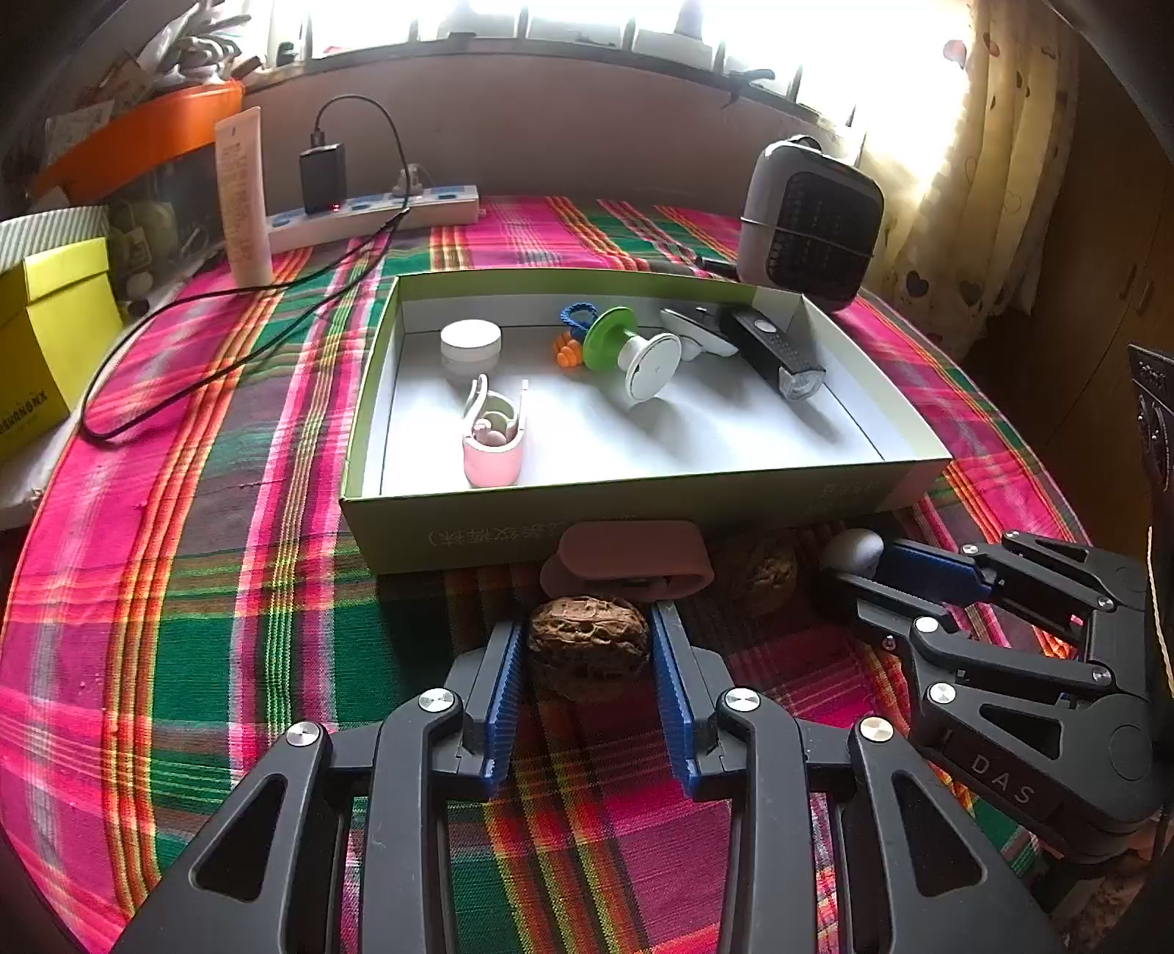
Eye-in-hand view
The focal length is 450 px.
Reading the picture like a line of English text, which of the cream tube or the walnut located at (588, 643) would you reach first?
the cream tube

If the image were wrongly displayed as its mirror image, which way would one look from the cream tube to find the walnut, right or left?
left

